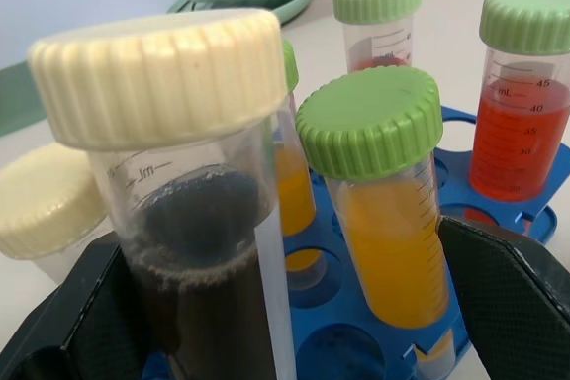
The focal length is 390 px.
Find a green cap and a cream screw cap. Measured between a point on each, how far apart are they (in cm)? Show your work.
Green cap: pixel (368, 125), depth ~ 8.5 cm
Cream screw cap: pixel (185, 77), depth ~ 4.6 cm
Offset in the image plane ~ 3.2 cm
Depth offset = 8.5 - 4.6 = 3.9 cm
Distance = sqrt(offset in the image plane**2 + depth offset**2) = sqrt(3.2**2 + 3.9**2) = 5.0 cm
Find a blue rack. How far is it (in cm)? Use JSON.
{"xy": [341, 377], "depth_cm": 12.6}
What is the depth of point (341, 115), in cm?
9.2
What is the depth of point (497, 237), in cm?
7.5
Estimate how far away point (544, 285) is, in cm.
6.2
